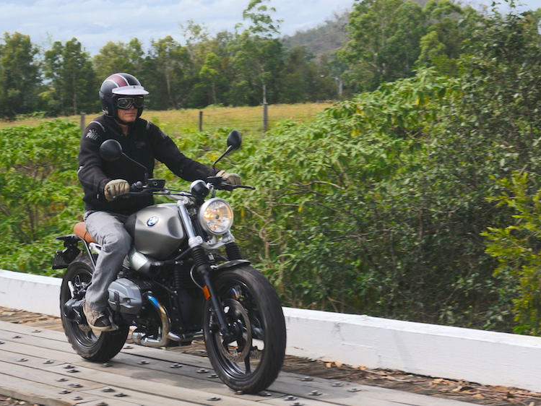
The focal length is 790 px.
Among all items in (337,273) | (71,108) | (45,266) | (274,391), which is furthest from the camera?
(71,108)

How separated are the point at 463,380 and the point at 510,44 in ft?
14.6

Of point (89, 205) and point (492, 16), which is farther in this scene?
point (492, 16)

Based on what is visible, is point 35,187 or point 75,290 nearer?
point 75,290

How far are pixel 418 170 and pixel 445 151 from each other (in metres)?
0.37

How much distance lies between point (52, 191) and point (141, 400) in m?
7.14

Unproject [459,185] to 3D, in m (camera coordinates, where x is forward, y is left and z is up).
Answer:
(7.99, -1.91, 0.18)

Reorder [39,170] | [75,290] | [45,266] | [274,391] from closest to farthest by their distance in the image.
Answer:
1. [274,391]
2. [75,290]
3. [45,266]
4. [39,170]

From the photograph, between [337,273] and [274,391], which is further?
[337,273]

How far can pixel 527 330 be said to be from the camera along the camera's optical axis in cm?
690

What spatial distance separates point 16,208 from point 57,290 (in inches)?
182

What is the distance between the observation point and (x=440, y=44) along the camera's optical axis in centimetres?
7533

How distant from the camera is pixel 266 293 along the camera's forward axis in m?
4.65

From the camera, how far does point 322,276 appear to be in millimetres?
8081

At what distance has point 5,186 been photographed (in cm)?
1176

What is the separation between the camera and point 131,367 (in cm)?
570

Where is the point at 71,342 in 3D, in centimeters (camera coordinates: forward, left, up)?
(605, 151, -106)

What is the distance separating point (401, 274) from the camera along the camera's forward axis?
7.97m

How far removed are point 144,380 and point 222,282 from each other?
95 cm

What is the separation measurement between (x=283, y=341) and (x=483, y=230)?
13.0 feet

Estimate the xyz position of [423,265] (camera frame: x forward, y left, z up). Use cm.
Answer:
(802, -155, -63)

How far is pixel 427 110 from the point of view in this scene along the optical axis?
9099mm

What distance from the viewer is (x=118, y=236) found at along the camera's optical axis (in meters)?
5.19
